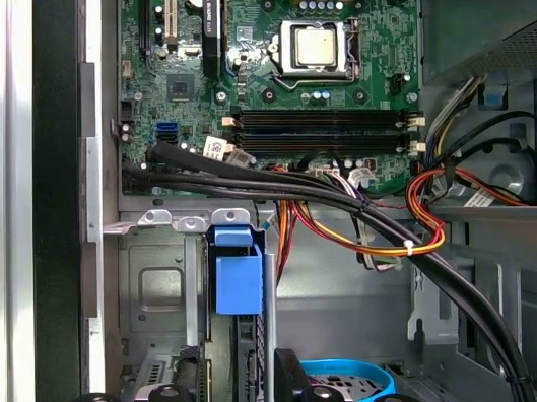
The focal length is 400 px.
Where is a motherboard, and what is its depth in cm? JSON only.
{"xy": [263, 61], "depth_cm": 32.6}
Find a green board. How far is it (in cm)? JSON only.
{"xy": [388, 25], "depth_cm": 33.1}
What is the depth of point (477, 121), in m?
0.34
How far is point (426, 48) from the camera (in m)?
0.34
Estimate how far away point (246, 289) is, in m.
0.18
